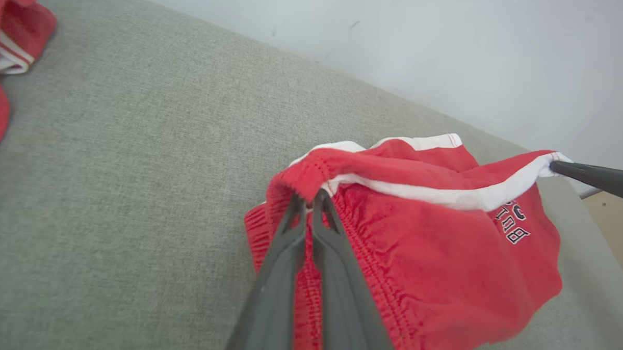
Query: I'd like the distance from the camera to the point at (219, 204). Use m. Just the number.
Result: 0.144
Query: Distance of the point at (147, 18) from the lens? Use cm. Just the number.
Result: 20.9
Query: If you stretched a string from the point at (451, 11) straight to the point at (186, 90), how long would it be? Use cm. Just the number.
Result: 43.1
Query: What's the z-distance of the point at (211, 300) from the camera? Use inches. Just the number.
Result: 4.7
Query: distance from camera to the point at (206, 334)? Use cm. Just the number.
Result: 11.3
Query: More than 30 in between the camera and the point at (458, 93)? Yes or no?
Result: No.
